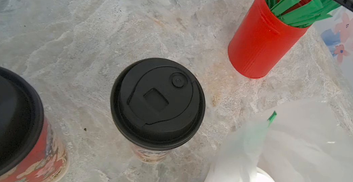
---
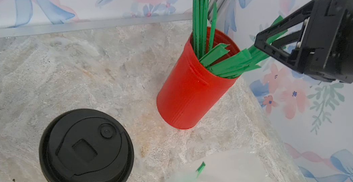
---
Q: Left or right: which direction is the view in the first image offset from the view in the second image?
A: left
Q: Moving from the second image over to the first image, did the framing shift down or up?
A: down
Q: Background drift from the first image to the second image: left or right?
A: left
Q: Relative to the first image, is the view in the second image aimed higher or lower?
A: higher
